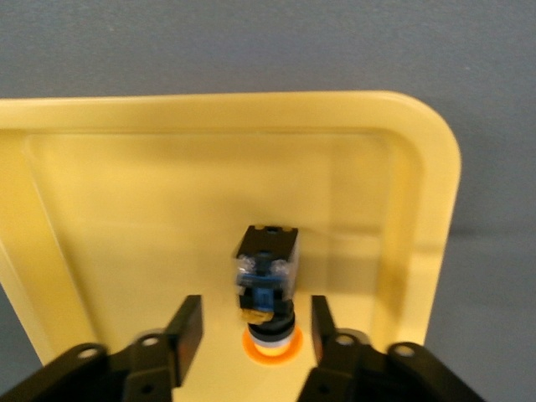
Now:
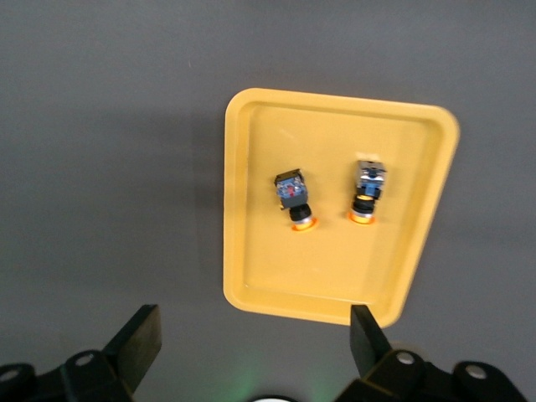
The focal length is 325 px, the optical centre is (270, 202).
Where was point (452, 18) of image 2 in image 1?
out of view
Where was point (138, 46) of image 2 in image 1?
out of view
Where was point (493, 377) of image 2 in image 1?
on the gripper
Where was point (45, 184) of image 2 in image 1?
out of view
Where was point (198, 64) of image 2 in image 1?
out of view
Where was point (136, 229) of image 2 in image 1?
out of view
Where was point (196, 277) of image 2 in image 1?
out of view
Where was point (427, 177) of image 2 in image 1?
[401, 258]
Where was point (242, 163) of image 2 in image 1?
[37, 245]
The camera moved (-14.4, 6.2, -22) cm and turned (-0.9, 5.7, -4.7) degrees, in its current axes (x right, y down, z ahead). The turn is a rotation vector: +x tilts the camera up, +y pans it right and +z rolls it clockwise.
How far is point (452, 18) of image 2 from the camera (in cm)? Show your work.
Match in image 1: out of view, so can't triangulate
Depth ≈ 33.9 cm
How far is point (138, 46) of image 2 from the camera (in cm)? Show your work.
Match in image 1: out of view, so can't triangulate
Depth ≈ 38.8 cm
